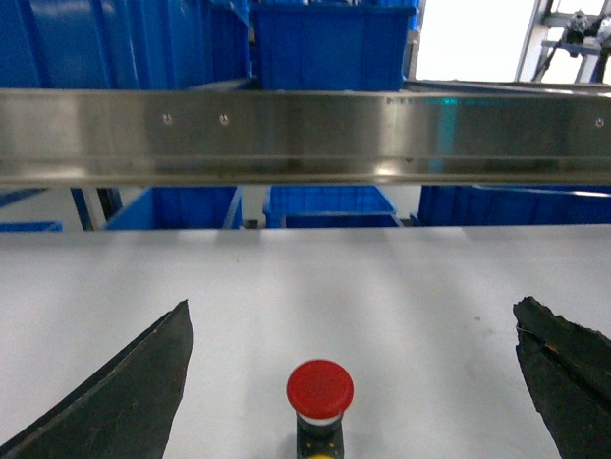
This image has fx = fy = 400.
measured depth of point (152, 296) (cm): 40.7
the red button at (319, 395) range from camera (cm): 22.2
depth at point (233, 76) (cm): 89.7
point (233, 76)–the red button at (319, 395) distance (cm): 82.2
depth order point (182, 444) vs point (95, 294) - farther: point (95, 294)
